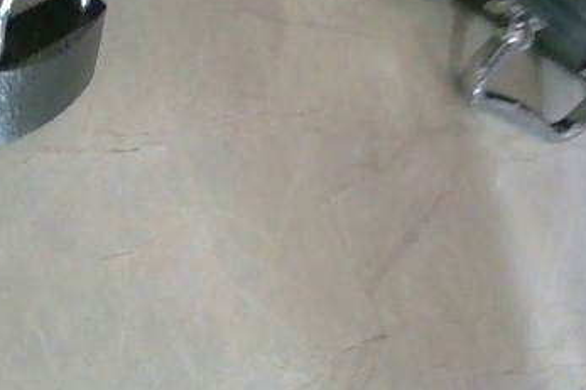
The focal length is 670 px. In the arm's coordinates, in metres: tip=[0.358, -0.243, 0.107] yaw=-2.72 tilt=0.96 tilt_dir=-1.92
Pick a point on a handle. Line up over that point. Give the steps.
Handle: at (541, 97)
Going straight down, the gripper lands at: (7, 298)
Error right in the picture ~ 0.271 m
Error up in the picture ~ 0.077 m
Picture right, in the arm's axes = (cos(yaw), sin(yaw)) = (cos(-2.72), sin(-2.72)) = (-0.912, -0.409)
Picture up, in the arm's axes = (-sin(yaw), cos(yaw)) = (0.409, -0.912)
Move = error right * picture right + error up * picture up = 0.271 * (-0.912, -0.409) + 0.077 * (0.409, -0.912) = (-0.216, -0.181) m
New position = tip + move = (0.358, -0.243) + (-0.216, -0.181) = (0.142, -0.424) m
Distance to move = sqrt((-0.216)**2 + (-0.181)**2) = 0.282 m
Lined up before moving (within 0.02 m)? 0.282 >= 0.02, so no
